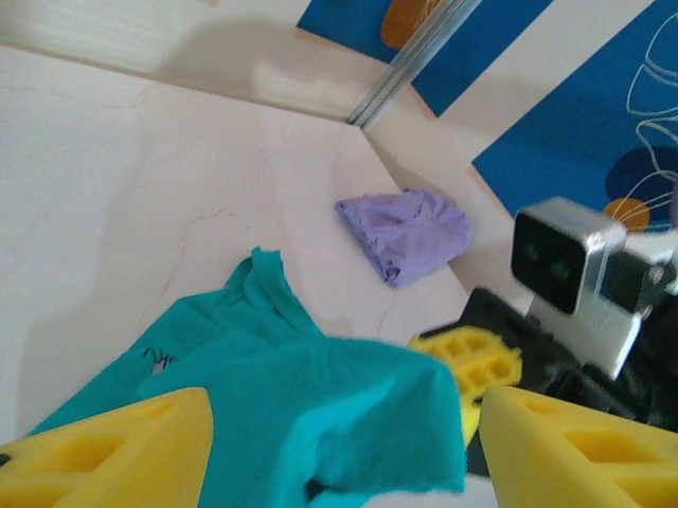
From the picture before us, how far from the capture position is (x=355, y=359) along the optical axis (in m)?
0.182

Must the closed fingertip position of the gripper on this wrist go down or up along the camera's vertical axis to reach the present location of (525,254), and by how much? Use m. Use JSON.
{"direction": "up", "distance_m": 0.034}

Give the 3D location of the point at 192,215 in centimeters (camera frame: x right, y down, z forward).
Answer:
(-16.2, -4.2, 45.6)

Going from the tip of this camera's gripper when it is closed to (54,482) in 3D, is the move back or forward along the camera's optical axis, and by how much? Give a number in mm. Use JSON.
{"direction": "back", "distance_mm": 34}

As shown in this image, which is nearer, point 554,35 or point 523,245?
point 523,245

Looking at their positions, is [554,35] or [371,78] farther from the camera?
[371,78]

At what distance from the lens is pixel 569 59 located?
64.6cm

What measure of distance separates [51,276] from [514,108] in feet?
2.299

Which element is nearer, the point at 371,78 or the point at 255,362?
the point at 255,362

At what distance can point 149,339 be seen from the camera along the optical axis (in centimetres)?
34.2

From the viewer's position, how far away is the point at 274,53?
0.640 m

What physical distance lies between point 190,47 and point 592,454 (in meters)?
0.626

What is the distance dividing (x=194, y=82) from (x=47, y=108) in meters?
0.232

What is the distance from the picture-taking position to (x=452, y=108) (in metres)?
0.776

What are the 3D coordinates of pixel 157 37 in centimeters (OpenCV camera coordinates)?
(-23.1, -27.3, 52.2)

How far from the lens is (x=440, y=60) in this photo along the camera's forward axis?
781mm

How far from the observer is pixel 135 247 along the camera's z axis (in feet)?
1.284

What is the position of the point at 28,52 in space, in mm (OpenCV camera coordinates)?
(-334, -216, 443)

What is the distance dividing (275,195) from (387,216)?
6.83 inches

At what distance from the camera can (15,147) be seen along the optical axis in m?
0.374

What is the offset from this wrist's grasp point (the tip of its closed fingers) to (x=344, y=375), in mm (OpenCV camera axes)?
(1, 16, 80)

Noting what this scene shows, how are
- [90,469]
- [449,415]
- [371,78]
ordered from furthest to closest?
[371,78] > [449,415] > [90,469]

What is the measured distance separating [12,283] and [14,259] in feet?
0.069

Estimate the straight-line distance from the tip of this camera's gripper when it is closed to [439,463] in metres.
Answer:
0.071

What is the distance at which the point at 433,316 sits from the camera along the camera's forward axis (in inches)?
24.74

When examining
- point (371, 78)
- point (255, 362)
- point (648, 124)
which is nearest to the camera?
point (255, 362)

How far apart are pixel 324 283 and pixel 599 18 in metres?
0.568
